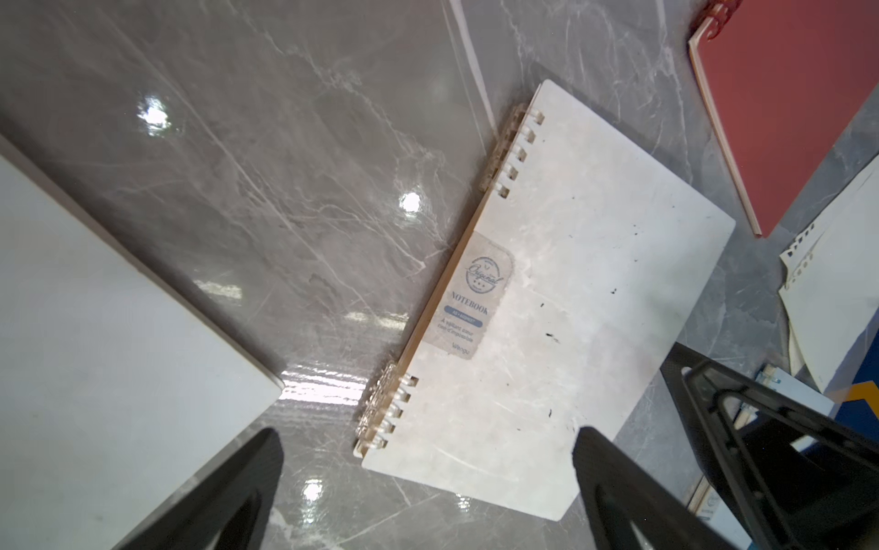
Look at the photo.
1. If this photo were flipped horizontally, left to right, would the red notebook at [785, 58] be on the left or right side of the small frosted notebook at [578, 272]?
Left.
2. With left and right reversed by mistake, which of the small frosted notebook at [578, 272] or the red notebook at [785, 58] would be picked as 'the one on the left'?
The red notebook.
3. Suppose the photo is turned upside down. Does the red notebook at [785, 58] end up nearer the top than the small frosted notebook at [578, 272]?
No.
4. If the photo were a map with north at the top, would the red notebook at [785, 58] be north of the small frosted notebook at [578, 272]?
Yes.
